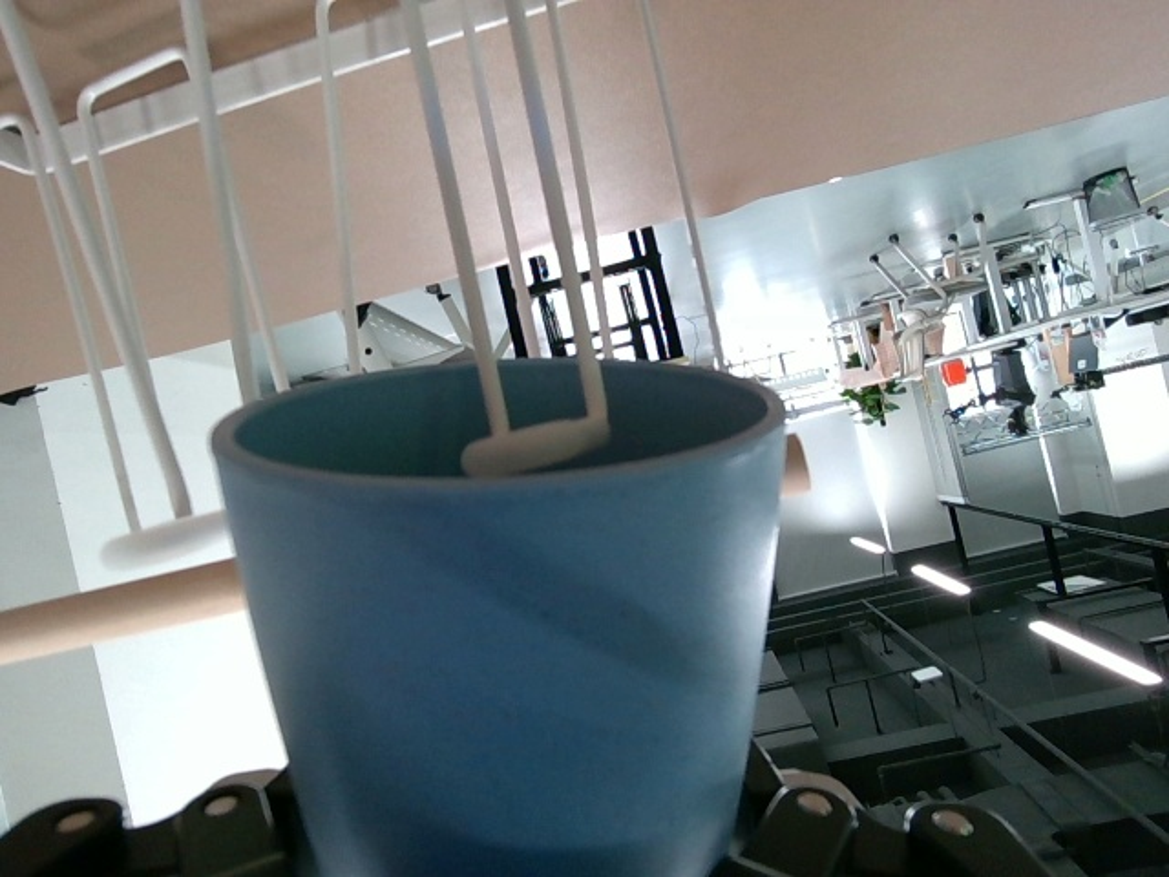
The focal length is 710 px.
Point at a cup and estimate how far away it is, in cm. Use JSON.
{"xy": [503, 623], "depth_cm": 7.5}
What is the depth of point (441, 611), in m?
0.07
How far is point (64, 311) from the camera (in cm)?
40.4
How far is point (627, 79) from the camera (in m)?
0.30
